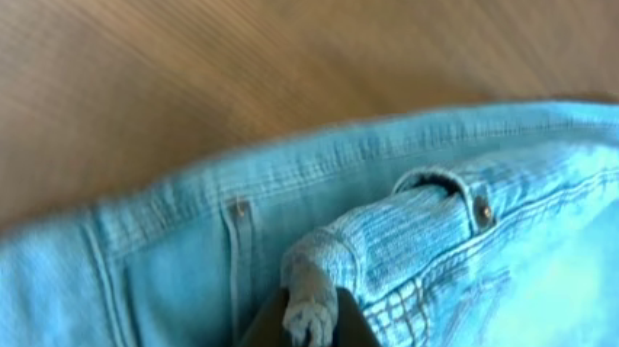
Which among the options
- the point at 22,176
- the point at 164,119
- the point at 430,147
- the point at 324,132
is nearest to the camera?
the point at 22,176

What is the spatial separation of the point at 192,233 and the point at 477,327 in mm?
199

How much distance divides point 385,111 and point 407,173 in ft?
0.119

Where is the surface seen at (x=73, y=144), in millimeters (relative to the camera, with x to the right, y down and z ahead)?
(-78, -10, 156)

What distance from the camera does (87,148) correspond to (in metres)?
0.159

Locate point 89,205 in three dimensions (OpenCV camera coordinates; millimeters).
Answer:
(-75, 11, 163)

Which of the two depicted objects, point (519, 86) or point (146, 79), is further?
point (519, 86)

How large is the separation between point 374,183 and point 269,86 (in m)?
0.069

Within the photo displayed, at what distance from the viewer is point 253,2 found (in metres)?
0.184

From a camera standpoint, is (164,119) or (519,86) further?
(519,86)

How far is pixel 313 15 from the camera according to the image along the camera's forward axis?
0.663 ft

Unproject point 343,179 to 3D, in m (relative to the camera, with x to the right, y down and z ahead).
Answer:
(0.016, 0.002, 0.216)

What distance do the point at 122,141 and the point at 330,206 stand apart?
91 millimetres

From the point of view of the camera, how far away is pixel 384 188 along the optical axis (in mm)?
228

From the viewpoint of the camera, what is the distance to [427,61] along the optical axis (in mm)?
250

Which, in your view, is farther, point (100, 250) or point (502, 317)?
point (502, 317)

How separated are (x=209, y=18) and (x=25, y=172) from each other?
0.082 meters

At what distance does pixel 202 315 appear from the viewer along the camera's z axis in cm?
18.4

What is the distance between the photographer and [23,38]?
14.2 cm

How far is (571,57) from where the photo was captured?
13.35 inches

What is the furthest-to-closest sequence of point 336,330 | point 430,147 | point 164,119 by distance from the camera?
point 430,147 → point 164,119 → point 336,330

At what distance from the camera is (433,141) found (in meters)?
0.248

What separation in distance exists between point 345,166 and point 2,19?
14.1cm
